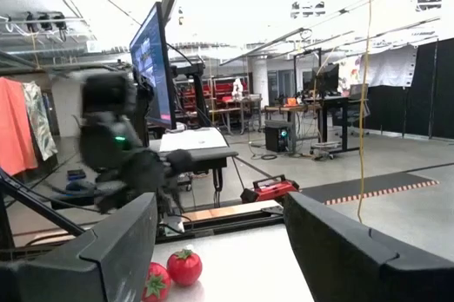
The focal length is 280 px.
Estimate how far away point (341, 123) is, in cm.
526.7
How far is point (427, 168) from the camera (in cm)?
409.1
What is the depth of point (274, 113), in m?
5.897
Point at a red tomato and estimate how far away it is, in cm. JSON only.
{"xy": [184, 265], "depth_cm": 55.5}
